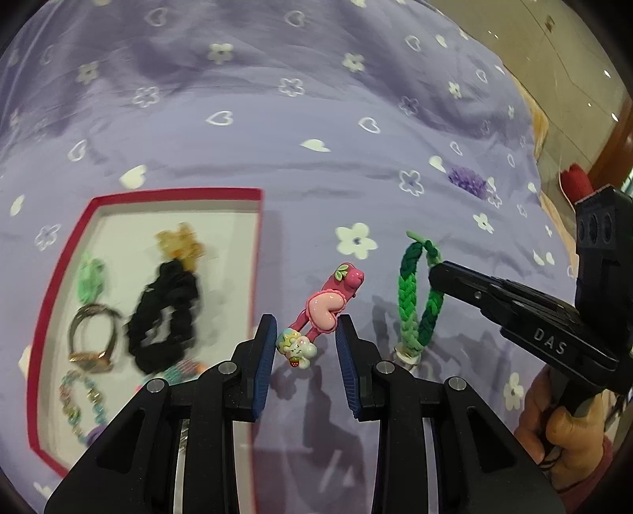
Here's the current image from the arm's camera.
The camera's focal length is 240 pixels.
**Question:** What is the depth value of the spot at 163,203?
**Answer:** About 8.8 inches.

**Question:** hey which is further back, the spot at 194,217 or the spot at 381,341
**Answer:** the spot at 194,217

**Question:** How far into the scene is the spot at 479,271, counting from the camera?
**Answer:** The spot at 479,271 sits about 10.1 inches away.

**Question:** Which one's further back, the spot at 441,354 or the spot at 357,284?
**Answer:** Looks like the spot at 441,354.

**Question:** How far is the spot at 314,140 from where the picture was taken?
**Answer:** The spot at 314,140 sits about 12.2 inches away.

